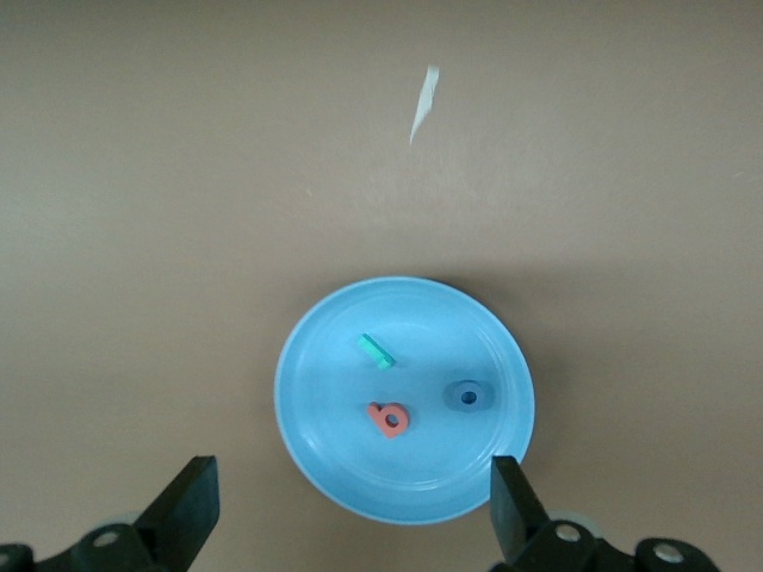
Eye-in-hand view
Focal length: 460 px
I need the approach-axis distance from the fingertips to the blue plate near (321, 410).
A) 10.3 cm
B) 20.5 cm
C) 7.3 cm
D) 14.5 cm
B
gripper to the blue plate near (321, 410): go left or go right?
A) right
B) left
B
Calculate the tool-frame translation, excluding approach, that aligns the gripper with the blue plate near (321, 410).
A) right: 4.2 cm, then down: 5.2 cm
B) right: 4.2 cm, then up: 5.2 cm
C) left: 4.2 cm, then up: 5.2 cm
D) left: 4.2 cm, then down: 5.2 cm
D
